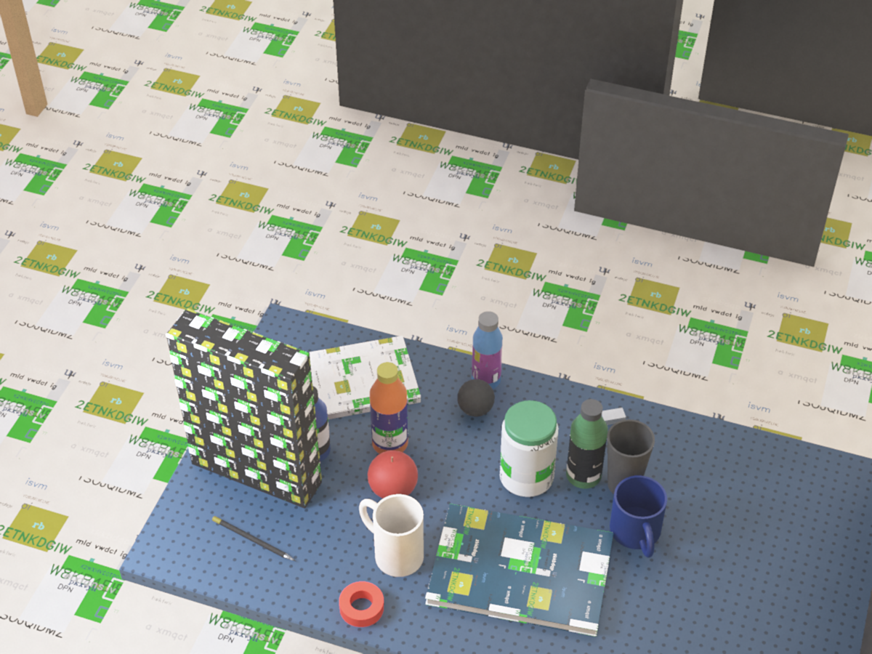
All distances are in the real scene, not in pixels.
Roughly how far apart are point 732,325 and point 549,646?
1.415 m

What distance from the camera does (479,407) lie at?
229.2cm

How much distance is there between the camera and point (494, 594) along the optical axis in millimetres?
2100

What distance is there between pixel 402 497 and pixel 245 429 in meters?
0.239

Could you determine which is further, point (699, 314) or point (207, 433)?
point (699, 314)

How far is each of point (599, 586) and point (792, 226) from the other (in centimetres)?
149.3

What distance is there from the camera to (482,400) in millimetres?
2290

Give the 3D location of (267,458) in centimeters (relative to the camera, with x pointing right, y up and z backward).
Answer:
(-23.7, -18.5, -216.1)

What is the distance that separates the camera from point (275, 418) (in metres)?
2.079

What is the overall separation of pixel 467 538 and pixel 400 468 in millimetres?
138

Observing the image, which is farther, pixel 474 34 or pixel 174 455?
pixel 474 34

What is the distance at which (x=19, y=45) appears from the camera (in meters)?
3.616

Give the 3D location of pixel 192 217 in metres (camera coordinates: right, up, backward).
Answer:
(-0.564, 0.253, -3.545)

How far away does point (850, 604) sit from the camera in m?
2.109

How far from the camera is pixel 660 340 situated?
10.798ft

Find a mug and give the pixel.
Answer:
[394,521]

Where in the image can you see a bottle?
[587,446]

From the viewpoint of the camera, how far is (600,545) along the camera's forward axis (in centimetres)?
215.4

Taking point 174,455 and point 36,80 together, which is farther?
point 36,80
